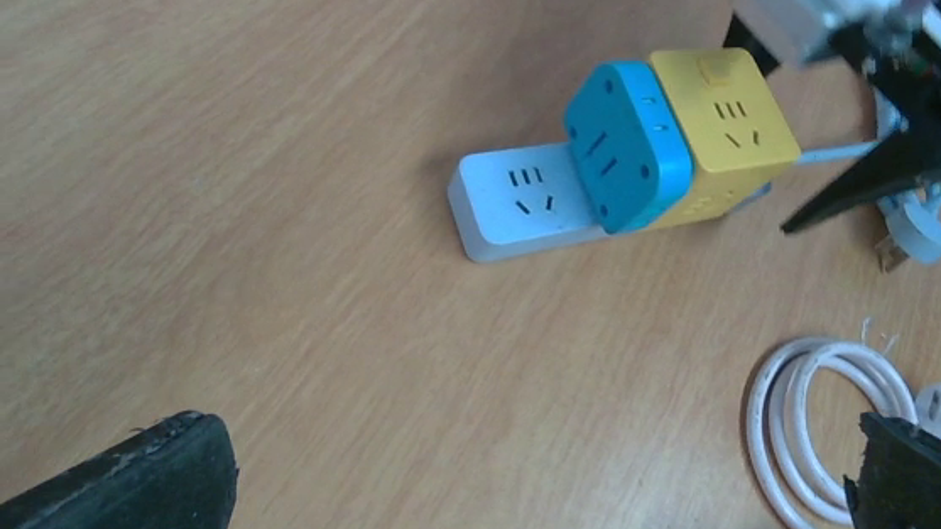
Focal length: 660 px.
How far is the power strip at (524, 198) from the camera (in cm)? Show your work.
True size ~ 5.9 cm
Edge pixels: (452, 214), (579, 187)
Size in the image = sqrt((579 - 452)**2 + (214 - 187)**2) = 130 px
Depth = focal length * true size / size in the image = 660 * 5.9 / 130 = 30.0 cm
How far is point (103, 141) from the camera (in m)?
0.261
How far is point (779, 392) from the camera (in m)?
0.324
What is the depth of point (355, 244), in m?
0.282
